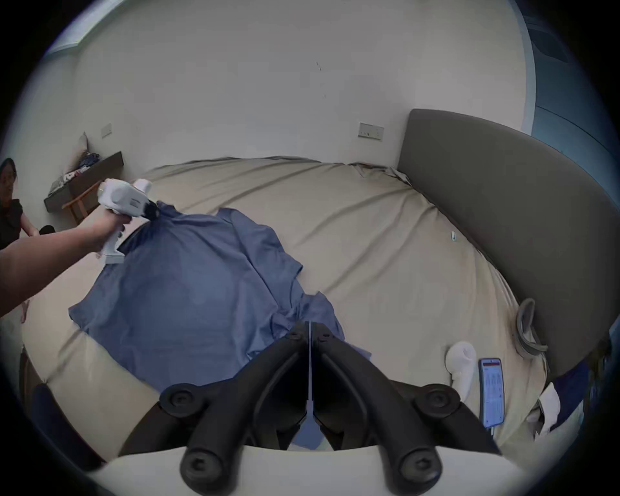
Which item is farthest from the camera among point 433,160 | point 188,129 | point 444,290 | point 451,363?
point 188,129

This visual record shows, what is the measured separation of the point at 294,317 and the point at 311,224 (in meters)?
0.299

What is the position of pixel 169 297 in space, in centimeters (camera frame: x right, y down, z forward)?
(-27.8, 9.8, 28.7)

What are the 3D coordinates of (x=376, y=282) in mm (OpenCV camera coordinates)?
(150, 76, 390)

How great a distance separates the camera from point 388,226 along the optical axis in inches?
22.35

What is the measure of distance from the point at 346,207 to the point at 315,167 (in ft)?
1.651

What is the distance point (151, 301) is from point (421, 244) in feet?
2.397

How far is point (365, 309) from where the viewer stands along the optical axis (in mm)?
335

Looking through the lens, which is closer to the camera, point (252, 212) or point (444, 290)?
point (444, 290)

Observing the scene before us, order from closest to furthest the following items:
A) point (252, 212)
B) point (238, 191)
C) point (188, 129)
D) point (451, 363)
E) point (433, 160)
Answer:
point (451, 363) → point (252, 212) → point (238, 191) → point (433, 160) → point (188, 129)

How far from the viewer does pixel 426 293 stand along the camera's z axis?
1.217 feet

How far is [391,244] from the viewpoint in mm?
498

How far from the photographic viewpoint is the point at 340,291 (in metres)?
0.363

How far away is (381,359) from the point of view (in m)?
0.259

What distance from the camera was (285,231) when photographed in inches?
19.61

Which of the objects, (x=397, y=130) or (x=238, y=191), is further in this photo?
(x=397, y=130)

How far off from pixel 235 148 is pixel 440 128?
124.9cm

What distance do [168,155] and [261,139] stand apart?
0.742 m

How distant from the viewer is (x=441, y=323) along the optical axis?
1.013ft

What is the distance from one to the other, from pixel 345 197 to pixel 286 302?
1.701 feet

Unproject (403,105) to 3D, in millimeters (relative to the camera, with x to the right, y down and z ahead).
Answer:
(633, -966, 887)

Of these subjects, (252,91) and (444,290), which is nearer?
(444,290)

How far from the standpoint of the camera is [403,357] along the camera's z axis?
0.260 meters
